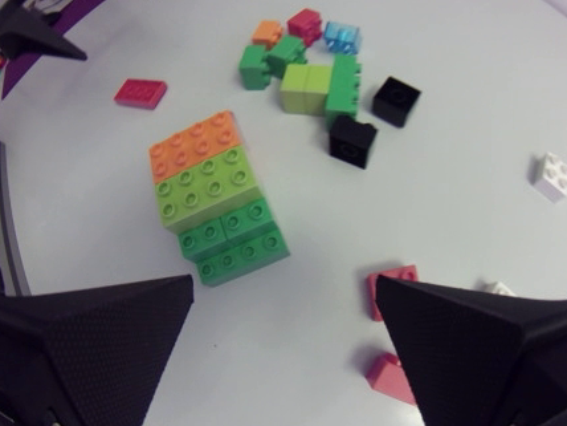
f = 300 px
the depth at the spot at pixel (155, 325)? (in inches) Roughly 3.2 in from the viewpoint.
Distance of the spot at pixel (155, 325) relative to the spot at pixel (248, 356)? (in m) I'd say 0.131 m.
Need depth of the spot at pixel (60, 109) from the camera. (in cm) I'd say 32.8 cm.
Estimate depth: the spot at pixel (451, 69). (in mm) Its depth is about 246 mm.
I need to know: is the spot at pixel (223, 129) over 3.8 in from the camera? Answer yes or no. Yes
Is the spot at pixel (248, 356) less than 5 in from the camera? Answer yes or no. No
